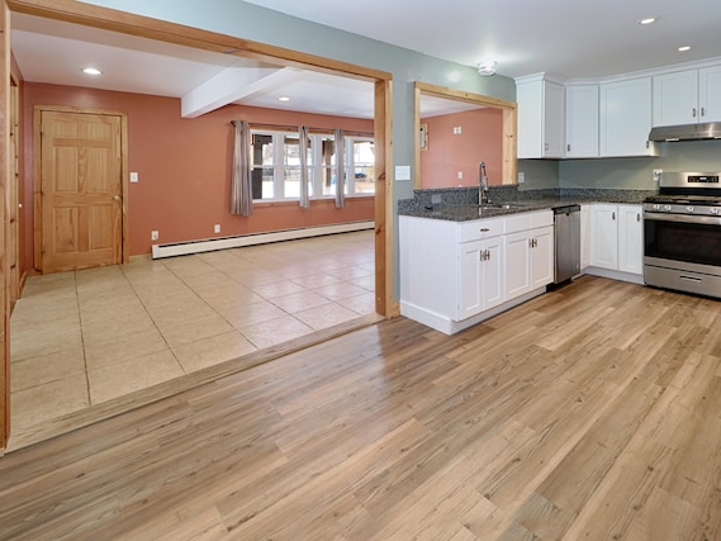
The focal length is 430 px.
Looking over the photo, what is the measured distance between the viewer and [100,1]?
2134mm

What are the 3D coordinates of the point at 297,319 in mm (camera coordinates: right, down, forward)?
(-555, 432, 3749)

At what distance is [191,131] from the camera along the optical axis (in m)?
6.72

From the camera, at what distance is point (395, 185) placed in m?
3.63

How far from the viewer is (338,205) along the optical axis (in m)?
8.76

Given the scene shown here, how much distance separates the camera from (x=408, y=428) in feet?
6.95

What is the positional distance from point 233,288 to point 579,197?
4376 millimetres

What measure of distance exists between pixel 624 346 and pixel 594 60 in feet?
9.38

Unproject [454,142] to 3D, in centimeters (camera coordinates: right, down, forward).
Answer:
(183, -251, 839)

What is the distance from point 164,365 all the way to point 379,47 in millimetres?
2898

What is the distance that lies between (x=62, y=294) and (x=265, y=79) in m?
3.15

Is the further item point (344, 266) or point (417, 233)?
point (344, 266)

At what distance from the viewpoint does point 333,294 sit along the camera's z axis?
178 inches

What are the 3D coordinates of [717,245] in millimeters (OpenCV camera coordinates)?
(3282, -233, 3939)

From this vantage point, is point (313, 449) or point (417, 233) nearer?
point (313, 449)

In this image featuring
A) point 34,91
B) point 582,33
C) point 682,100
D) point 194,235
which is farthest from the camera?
point 194,235

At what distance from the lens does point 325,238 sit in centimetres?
830

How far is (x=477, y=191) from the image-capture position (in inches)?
181

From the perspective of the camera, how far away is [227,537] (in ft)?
4.85

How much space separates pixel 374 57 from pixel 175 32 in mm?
1576

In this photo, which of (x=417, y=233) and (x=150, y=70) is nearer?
(x=417, y=233)

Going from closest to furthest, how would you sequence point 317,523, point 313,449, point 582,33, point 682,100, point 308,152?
point 317,523 → point 313,449 → point 582,33 → point 682,100 → point 308,152

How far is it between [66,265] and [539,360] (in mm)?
5984
